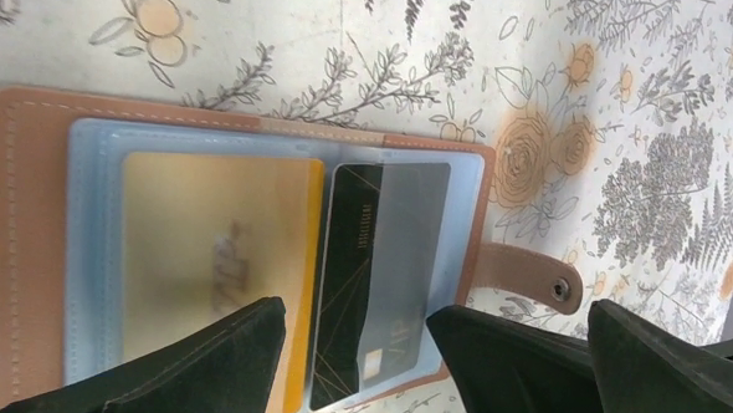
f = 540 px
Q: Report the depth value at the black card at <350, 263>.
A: Approximately 175 mm.
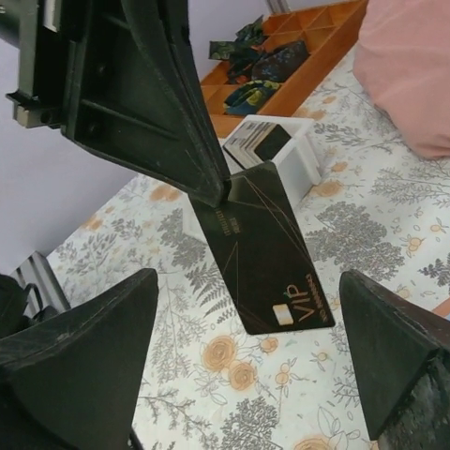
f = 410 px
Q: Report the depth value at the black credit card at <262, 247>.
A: Approximately 197 mm.
